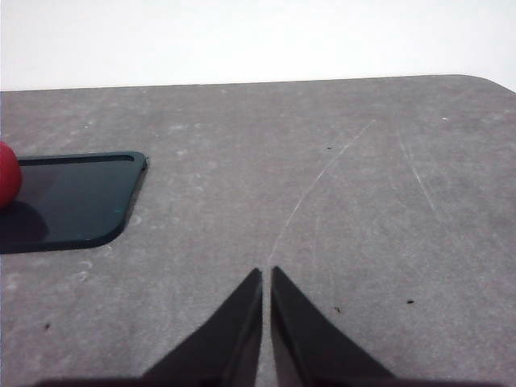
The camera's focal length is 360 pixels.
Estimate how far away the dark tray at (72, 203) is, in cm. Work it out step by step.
Real span: about 11.8 cm
Edges: (8, 205), (131, 198)
Span in pixels = sqrt((131 - 8)^2 + (205 - 198)^2) = 123 px
Distance from the camera = focal length * real span / span in pixels = 360 * 11.8 / 123 = 34.5 cm
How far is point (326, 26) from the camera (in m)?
0.649
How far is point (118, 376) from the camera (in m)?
0.216
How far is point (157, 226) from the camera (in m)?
0.334
